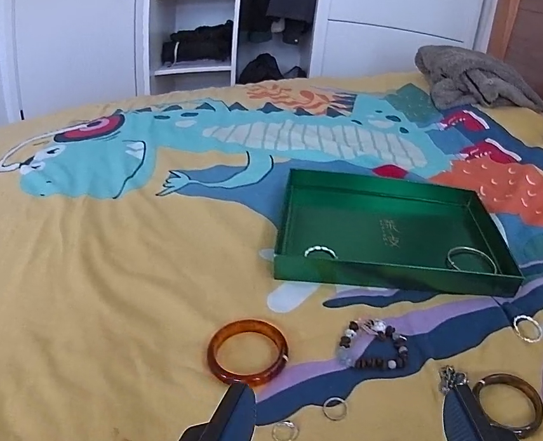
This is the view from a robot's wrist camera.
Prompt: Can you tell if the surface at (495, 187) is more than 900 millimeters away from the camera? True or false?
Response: false

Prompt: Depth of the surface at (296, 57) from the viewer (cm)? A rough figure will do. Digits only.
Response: 186

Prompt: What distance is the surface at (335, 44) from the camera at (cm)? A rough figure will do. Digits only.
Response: 155

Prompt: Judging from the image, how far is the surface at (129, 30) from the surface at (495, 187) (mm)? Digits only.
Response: 2093

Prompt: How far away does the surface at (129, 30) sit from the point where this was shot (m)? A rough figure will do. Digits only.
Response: 1.95

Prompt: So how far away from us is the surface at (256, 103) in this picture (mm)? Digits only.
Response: 1022

